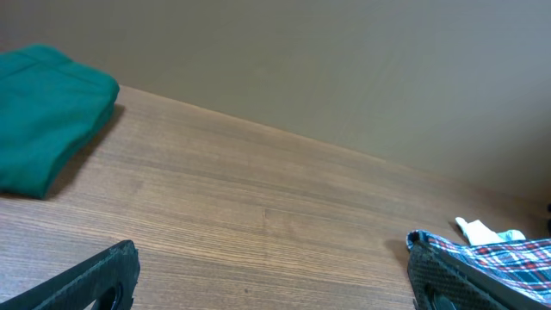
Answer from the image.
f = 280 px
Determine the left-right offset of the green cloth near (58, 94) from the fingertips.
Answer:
Looks like 0.290 meters to the left.
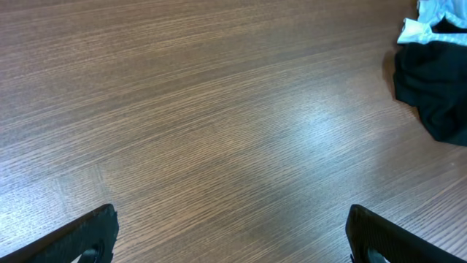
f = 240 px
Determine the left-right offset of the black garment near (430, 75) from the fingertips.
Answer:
Looks like 0.297 meters to the right.
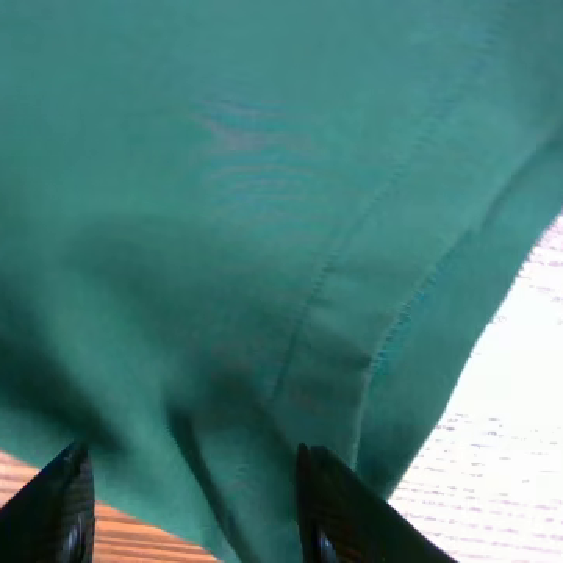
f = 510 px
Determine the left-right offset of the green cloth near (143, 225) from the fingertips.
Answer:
Looks like 0.016 meters to the left.
